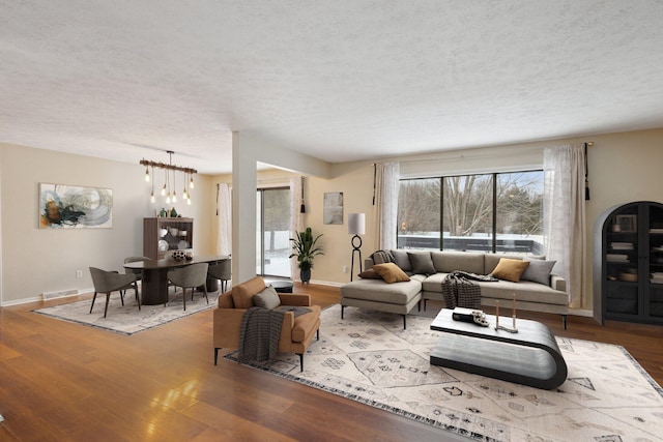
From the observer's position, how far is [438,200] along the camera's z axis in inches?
234

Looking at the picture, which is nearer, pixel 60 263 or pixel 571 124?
pixel 571 124

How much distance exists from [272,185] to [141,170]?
2.85 metres

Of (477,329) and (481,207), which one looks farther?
(481,207)

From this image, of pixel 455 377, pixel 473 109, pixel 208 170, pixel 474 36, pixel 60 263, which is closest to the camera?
pixel 474 36

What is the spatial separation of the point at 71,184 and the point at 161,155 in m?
1.67

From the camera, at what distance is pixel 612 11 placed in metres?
1.91

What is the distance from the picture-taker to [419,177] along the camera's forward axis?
6.05 meters

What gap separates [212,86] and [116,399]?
109 inches

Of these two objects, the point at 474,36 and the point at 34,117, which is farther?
the point at 34,117

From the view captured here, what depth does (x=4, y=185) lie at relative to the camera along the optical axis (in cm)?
510

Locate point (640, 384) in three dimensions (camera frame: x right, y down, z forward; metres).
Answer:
(2.66, 1.41, 2.72)

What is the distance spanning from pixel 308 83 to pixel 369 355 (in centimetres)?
276

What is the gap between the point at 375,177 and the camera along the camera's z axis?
6242mm

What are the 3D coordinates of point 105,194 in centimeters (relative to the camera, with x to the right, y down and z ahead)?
(-450, -54, 629)

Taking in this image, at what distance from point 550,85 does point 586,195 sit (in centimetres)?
254

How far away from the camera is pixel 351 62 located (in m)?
2.53

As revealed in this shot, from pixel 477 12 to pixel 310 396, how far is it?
2.94 metres

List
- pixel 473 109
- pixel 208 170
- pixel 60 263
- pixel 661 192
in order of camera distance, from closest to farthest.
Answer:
pixel 473 109, pixel 661 192, pixel 60 263, pixel 208 170

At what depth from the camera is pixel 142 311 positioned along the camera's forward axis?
4816 millimetres

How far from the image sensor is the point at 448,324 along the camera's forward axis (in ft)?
10.0

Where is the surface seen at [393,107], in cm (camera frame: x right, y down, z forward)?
(69, -127, 353)

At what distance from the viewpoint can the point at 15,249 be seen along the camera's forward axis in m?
5.22
